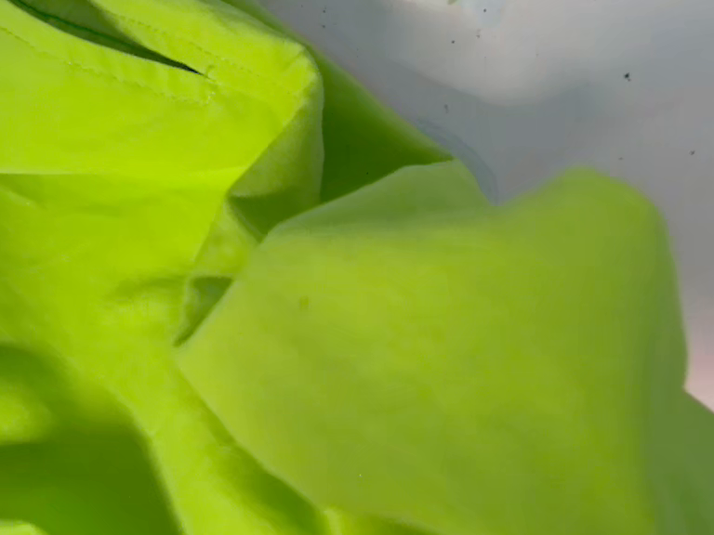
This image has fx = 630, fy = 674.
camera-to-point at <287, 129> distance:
7.9 inches
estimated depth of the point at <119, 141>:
9.0 inches
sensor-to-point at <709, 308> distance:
7.8 inches
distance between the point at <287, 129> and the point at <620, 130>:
4.5 inches
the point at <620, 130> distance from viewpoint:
8.4 inches
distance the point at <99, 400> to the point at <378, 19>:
6.2 inches
